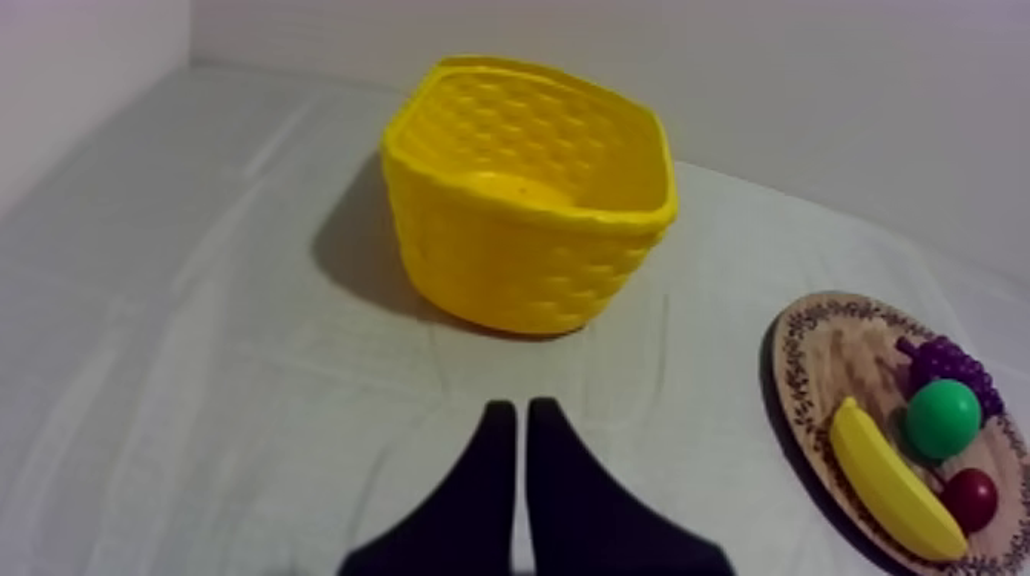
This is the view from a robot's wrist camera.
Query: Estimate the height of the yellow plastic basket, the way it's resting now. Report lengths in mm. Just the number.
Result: 116
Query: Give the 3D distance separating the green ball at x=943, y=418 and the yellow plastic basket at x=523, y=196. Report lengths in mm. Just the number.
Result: 417
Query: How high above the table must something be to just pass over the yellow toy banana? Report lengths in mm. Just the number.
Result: 49
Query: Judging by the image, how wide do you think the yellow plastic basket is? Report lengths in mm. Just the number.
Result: 173
